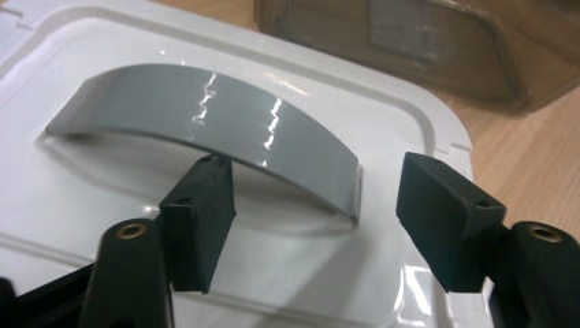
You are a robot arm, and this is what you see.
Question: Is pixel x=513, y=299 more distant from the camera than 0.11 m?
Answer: no

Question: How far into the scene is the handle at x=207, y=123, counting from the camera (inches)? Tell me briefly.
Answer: In this image, the depth of the handle at x=207, y=123 is roughly 2.8 in.

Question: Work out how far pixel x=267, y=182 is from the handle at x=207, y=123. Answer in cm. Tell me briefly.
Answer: Measured point to point, pixel x=267, y=182 and the handle at x=207, y=123 are 4.8 cm apart.

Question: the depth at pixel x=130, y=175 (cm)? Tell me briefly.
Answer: Pixel x=130, y=175 has a depth from the camera of 12.1 cm.

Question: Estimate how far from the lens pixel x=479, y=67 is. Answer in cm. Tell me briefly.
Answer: Pixel x=479, y=67 sits 21.6 cm from the camera.

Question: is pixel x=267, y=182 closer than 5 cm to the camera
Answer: no

